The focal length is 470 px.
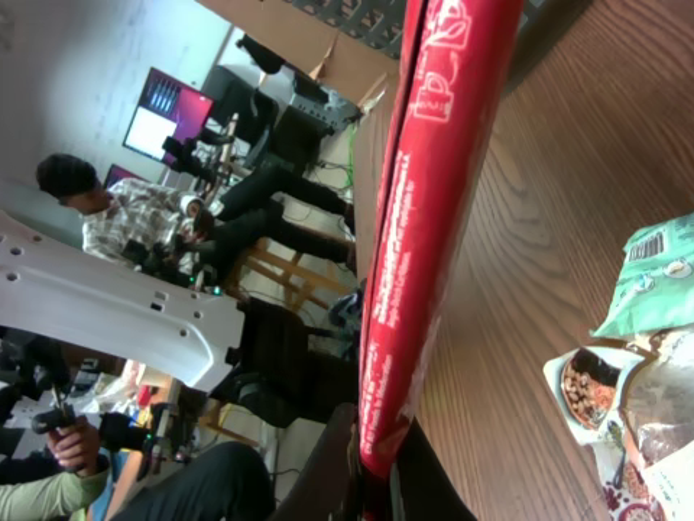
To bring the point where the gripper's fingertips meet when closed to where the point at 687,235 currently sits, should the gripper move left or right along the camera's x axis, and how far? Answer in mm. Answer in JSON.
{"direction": "right", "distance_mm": 170}

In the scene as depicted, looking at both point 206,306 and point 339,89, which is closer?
point 206,306

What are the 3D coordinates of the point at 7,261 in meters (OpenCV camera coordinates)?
(-0.211, 0.000, 0.306)

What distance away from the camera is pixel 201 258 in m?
1.783

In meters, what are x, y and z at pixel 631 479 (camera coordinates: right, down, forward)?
(0.135, 0.104, 0.213)

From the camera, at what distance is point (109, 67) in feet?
11.723

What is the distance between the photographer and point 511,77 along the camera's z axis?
47.5 cm

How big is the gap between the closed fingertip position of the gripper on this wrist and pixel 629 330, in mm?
199

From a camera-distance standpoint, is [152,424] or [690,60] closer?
[690,60]

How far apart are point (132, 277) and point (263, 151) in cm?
323.4

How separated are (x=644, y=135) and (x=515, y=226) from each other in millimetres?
118

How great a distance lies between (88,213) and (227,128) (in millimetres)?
1101

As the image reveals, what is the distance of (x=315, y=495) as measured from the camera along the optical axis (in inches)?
2.40

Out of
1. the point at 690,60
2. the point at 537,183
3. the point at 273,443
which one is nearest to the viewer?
the point at 690,60

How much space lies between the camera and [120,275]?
0.350 metres

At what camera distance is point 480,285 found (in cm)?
40.2

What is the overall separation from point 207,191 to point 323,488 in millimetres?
2271

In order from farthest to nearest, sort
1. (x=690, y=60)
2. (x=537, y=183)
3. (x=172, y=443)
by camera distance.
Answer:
(x=172, y=443) → (x=537, y=183) → (x=690, y=60)

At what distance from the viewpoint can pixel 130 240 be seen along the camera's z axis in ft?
5.656

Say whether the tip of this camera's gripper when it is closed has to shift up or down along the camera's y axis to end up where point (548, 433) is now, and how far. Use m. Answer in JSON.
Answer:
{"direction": "down", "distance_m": 0.075}

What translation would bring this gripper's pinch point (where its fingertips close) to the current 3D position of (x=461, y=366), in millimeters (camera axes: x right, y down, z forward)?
(89, 53, 287)

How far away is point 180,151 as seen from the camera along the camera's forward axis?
7.518 ft

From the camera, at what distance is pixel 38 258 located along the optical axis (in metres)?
0.319

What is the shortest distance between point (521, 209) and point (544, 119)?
92 millimetres

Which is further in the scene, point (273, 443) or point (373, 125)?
point (273, 443)

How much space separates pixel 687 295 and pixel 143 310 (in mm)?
332

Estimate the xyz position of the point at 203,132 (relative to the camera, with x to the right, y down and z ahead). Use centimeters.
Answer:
(-75.9, -68.1, 254.7)
